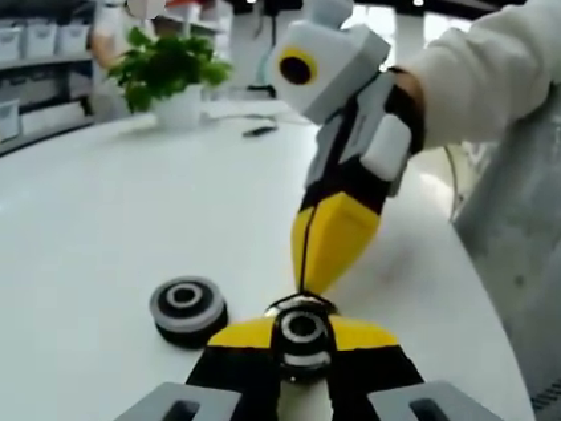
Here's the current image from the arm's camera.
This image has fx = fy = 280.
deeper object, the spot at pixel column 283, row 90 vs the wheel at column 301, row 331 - The spot at pixel column 283, row 90.
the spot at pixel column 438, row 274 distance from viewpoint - 7 in.
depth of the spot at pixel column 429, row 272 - 7 in.
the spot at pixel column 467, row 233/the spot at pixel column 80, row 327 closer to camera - The spot at pixel column 80, row 327.
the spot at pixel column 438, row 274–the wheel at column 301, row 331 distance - 5 in.
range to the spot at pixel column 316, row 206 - 6 in.
